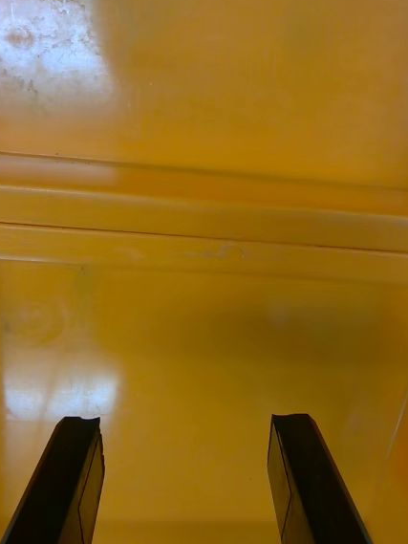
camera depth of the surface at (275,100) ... 19.3 centimeters
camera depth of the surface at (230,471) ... 28.1 centimeters
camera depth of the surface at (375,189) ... 21.3 centimeters
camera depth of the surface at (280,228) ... 15.1 centimeters
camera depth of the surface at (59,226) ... 14.3 centimeters
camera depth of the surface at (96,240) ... 14.6 centimeters
